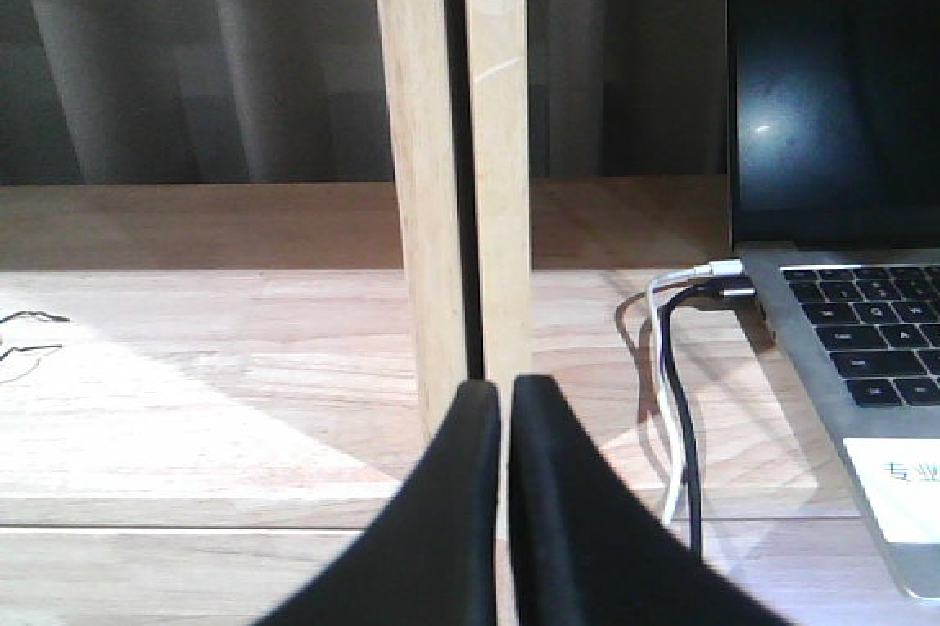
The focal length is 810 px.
1. Are my fingertips within 20 centimeters of the small white sticker near (x=934, y=490)? Return a boolean.
False
